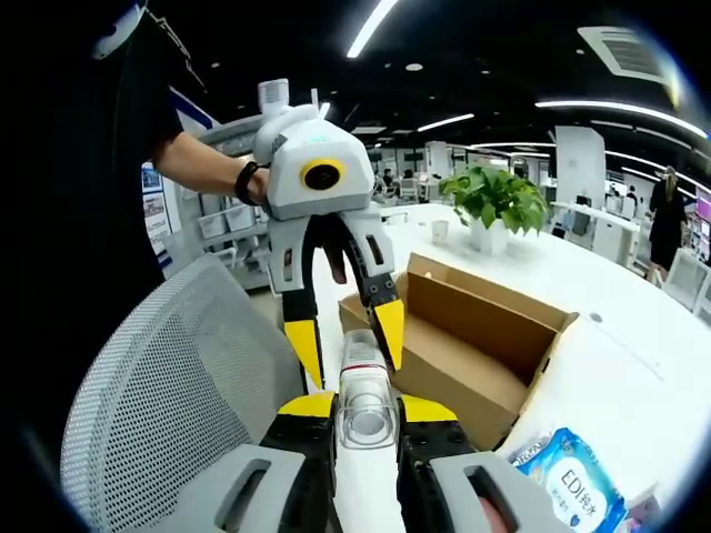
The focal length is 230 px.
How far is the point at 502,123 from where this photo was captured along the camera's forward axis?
12.736 ft

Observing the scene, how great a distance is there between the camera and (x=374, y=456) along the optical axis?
0.210 meters

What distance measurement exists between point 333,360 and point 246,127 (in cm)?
253.0

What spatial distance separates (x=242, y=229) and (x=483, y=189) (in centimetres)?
216.1

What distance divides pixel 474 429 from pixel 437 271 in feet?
1.169

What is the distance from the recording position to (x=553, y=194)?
3635 mm

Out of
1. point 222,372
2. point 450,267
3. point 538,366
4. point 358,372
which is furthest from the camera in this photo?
point 450,267

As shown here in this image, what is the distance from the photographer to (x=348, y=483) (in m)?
0.181

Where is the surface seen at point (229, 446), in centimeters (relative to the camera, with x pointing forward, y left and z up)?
(15.5, 13.0, -15.4)

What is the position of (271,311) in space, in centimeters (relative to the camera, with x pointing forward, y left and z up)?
(197.4, 84.5, -23.8)

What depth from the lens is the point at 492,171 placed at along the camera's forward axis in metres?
0.563

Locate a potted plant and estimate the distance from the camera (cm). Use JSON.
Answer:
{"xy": [489, 200], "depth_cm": 60.1}

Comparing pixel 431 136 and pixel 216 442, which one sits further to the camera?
pixel 431 136

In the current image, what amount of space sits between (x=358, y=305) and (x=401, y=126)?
589.7 centimetres

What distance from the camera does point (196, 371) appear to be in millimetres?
180

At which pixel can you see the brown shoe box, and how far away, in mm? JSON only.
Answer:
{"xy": [478, 333], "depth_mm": 341}

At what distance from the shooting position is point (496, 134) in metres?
4.322

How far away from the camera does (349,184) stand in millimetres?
143

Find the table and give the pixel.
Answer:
(633, 376)

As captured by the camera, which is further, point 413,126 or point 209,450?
point 413,126
